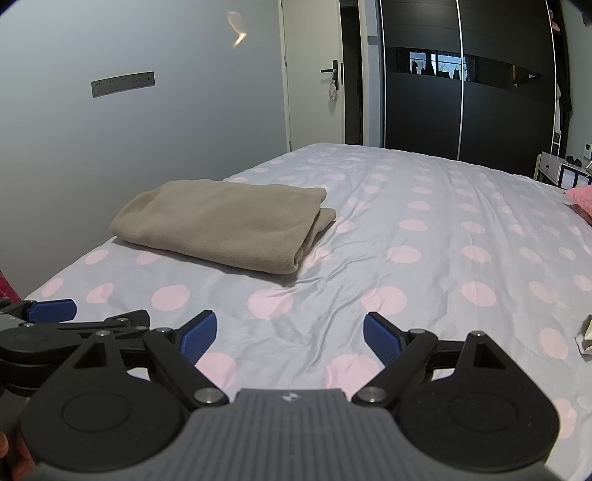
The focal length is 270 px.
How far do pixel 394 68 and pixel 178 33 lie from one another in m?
1.754

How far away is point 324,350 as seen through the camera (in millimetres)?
352

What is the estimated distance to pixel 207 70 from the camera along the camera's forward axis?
1613 millimetres

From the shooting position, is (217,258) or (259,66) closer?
(217,258)

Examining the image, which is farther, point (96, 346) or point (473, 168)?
point (473, 168)

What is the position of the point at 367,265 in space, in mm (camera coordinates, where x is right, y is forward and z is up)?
(141, 513, -26)

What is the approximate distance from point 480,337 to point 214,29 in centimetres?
229.2

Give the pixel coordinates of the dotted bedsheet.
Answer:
[444, 241]

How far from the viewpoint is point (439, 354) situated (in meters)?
0.084

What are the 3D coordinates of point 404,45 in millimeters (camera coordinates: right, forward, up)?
(953, 1746, 1748)

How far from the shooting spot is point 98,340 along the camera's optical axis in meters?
0.076

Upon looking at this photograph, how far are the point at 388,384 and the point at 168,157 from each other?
184.4 centimetres

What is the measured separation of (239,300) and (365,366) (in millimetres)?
225

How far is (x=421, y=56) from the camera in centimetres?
173.3

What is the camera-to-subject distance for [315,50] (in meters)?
1.949

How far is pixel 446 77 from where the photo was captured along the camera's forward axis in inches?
67.36

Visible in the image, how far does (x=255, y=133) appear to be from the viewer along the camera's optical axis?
7.329ft

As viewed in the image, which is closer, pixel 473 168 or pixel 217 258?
pixel 217 258
